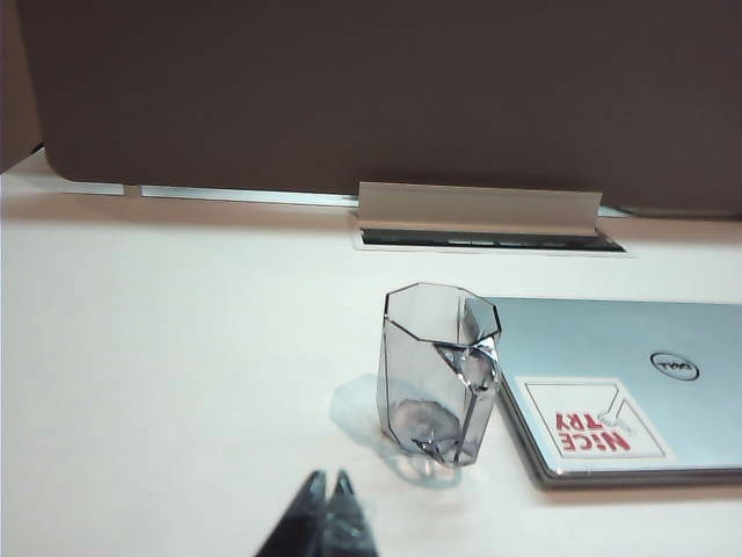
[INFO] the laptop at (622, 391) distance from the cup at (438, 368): 195 millimeters.
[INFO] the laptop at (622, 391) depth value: 426 millimeters.
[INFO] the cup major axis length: 118 millimeters.
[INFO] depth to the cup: 318 millimeters.
